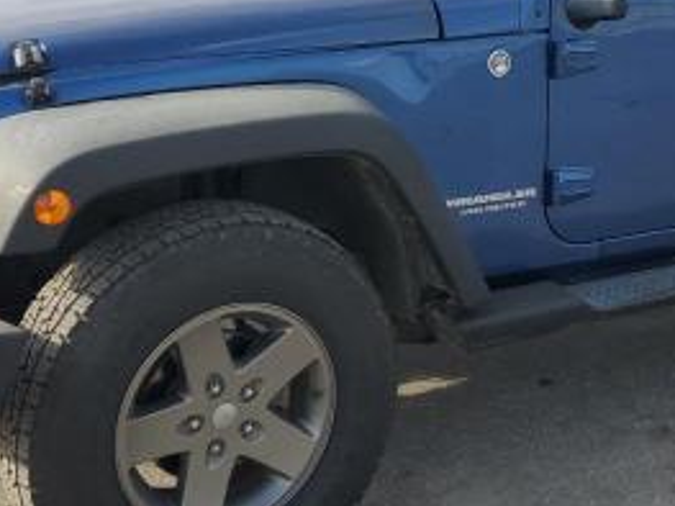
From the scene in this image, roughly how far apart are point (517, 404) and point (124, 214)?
1578 mm

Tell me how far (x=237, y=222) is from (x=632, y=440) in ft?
5.18

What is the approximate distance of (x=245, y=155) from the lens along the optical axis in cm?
292

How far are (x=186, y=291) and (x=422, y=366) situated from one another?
5.90ft

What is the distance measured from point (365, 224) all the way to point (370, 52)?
443 mm

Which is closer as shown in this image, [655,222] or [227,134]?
[227,134]

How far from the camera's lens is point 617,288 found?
3680 millimetres

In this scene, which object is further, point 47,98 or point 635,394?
point 635,394

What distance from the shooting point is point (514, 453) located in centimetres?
390

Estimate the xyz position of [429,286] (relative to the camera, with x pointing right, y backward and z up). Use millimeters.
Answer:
(232, -3421, -83)

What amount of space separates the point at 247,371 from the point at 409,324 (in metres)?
0.59

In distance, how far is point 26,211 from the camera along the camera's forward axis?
2741mm

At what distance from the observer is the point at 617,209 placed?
370 centimetres

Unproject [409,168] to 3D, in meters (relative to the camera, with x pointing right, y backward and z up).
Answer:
(0.17, -3.15, 0.20)

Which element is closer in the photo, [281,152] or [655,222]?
[281,152]

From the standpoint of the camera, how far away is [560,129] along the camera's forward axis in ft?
11.6

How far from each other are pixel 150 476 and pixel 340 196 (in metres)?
0.84

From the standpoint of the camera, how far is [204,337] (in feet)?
9.86

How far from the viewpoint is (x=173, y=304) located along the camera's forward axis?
114 inches

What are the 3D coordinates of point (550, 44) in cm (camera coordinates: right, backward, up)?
(55, -345, 53)

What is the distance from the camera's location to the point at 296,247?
302 centimetres
